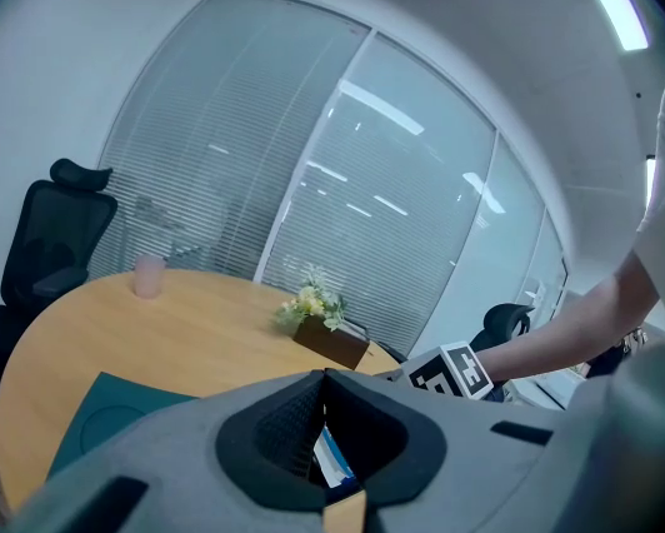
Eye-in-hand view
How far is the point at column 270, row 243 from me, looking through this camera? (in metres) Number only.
0.822
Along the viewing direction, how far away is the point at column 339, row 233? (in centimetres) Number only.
90.9
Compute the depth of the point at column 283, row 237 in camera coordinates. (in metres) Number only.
0.847
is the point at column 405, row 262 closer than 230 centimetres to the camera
Yes.
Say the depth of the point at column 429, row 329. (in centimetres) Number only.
118.9
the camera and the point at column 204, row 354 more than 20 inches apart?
No.
